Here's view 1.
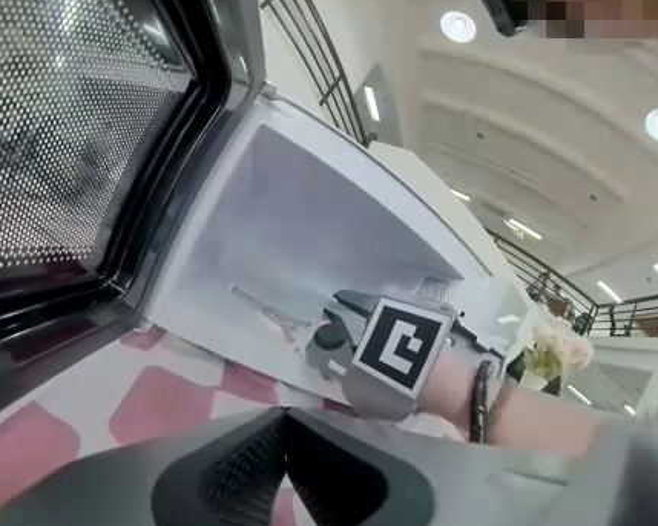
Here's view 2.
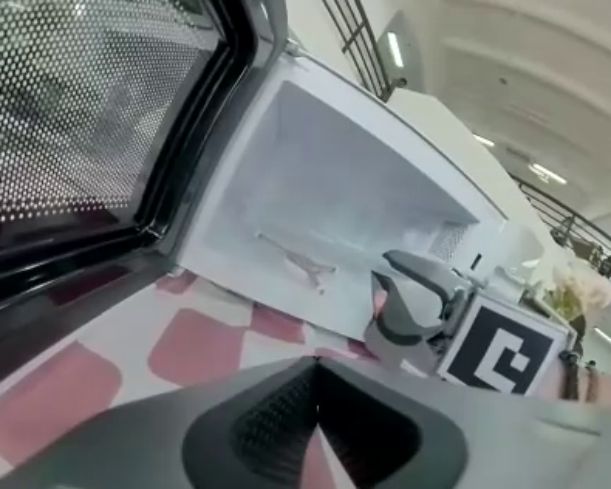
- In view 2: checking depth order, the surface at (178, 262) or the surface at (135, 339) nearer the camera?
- the surface at (135, 339)
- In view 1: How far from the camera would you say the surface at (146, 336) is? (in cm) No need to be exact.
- 16cm
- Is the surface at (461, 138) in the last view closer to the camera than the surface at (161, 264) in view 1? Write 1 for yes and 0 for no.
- 0
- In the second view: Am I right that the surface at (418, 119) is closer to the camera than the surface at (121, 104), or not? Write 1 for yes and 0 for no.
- 0
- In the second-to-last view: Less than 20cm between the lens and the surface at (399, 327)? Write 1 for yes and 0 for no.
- 1
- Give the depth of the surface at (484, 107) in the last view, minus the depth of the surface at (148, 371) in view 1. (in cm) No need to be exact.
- 265cm
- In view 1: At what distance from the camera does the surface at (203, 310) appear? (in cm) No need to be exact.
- 19cm
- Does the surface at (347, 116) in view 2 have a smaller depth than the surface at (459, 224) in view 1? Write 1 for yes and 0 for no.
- 1
